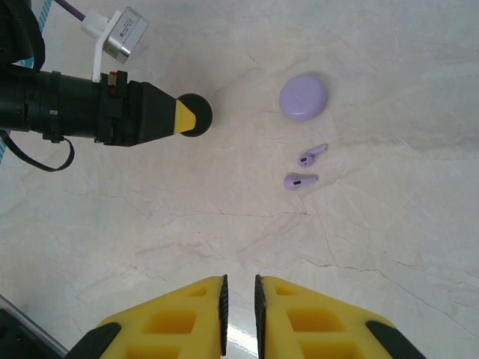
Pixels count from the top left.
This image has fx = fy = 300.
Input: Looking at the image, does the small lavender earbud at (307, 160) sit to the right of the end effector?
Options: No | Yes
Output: Yes
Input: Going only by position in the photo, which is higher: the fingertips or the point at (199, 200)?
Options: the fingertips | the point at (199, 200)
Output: the point at (199, 200)
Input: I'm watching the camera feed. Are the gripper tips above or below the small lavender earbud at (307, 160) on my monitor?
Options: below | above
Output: below
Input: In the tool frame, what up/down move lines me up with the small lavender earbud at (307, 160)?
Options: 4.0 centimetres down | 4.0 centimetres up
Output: 4.0 centimetres down
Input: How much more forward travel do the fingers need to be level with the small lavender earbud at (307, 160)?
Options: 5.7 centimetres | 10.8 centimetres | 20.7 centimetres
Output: 20.7 centimetres
